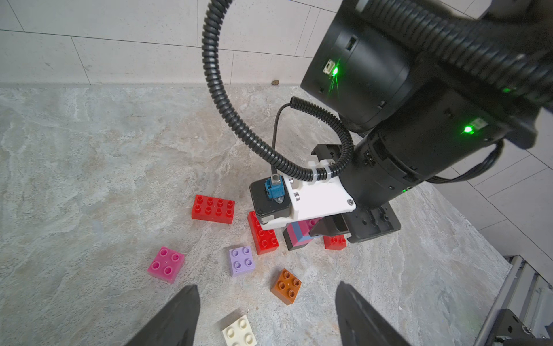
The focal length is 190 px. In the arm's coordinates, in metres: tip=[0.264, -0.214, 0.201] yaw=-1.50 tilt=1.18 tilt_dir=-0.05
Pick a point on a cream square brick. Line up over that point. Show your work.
Cream square brick: at (239, 330)
Where the gripper would land: (226, 326)
Error right in the image: about 0.016 m
Error up in the image: about -0.003 m
Image right, in the arm's axes = (cos(yaw), sin(yaw)) = (cos(-1.50), sin(-1.50)) = (0.071, -0.997)
Image up, in the arm's axes = (-sin(yaw), cos(yaw)) = (0.997, 0.071)
Move = error right * image right + error up * image up = 0.016 * (0.071, -0.997) + (-0.003) * (0.997, 0.071) = (-0.002, -0.016) m
Target = tip + move = (0.264, -0.214) + (-0.002, -0.016) = (0.262, -0.230) m
Distance to move = sqrt((-0.002)^2 + (-0.016)^2) = 0.016 m
Lined up to begin with (within 0.02 m)? 0.016 < 0.02, so yes
